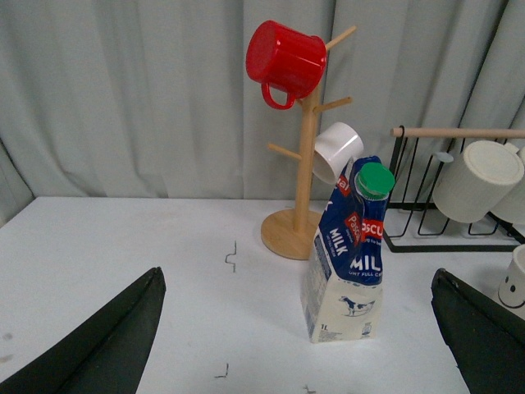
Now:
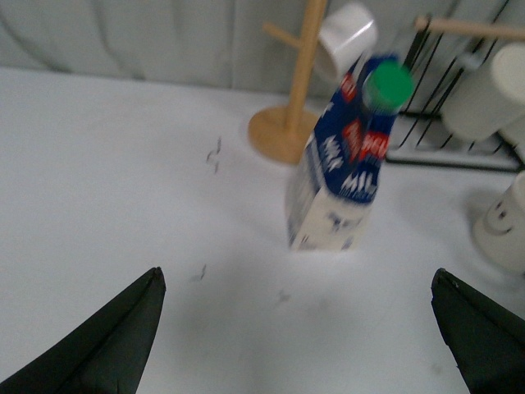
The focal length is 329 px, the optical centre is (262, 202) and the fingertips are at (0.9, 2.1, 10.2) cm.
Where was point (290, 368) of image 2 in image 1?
out of view
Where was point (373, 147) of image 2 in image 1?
[372, 229]
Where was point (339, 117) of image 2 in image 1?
[340, 210]
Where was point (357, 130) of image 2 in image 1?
[357, 219]
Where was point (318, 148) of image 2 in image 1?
[325, 239]
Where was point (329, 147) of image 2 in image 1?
[334, 235]
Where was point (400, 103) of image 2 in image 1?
[386, 191]
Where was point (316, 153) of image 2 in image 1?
[323, 243]
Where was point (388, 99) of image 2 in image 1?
[376, 189]
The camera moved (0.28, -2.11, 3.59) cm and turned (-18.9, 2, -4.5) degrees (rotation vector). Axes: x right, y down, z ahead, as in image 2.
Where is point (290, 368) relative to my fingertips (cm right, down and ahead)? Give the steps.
In image 1: out of view, so can't triangulate
Depth by eye ≈ 29.1 cm
Right of the camera ≈ 2.5 cm
Down from the camera ≈ 14.9 cm
Offset = (right, down, depth) − fingertips = (2.5, 14.9, 29.1) − (0.9, 2.1, 10.2) = (1.6, 12.8, 18.9) cm
Between the fingers? no
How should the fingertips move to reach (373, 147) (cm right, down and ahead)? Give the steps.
In image 1: (372, 229)
Lens distortion: small, but there's too little parallax to triangulate reliably
Depth by eye ≈ 24.8 cm
Right of the camera = (x − centre x) × depth ÷ focal length = (373 − 262) × 24.8 ÷ 329 = 8.4 cm
Down from the camera = (y − centre y) × depth ÷ focal length = (147 − 202) × 24.8 ÷ 329 = -4.1 cm
Offset = (right, down, depth) − fingertips = (8.4, -4.1, 24.8) − (0.9, 2.1, 10.2) = (7.5, -6.2, 14.6) cm
Between the fingers? no
